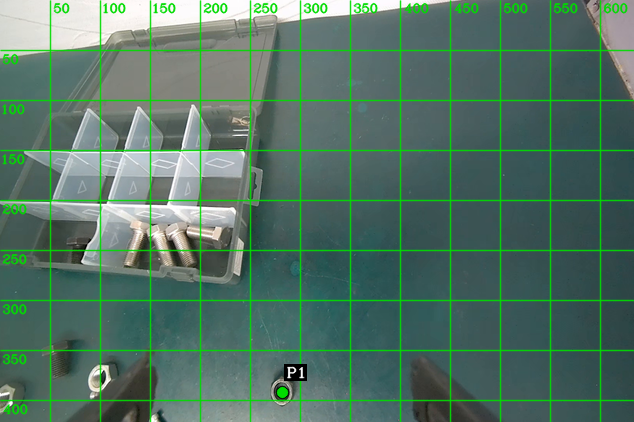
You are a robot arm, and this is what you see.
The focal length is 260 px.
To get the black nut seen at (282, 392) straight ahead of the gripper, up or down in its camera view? It has to go down to point at the black nut seen at (282, 392).
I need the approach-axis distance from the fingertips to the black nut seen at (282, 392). Still 3.8 inches.
